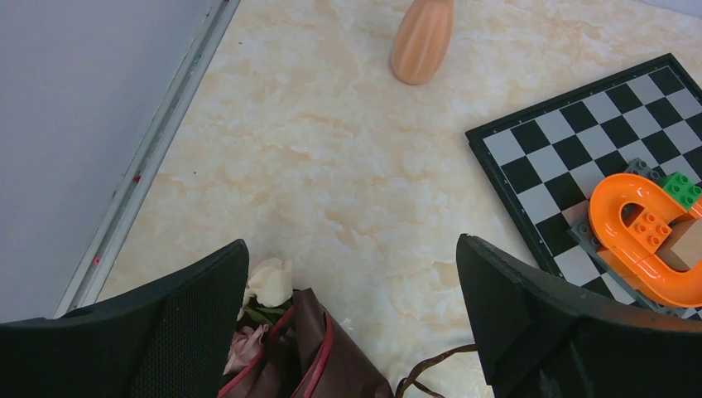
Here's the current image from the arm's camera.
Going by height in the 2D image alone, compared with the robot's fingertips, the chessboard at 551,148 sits higher.
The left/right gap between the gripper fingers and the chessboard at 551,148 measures 0.218 meters right.
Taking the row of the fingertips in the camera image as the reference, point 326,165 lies above it.
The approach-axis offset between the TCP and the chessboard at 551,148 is 0.220 meters.
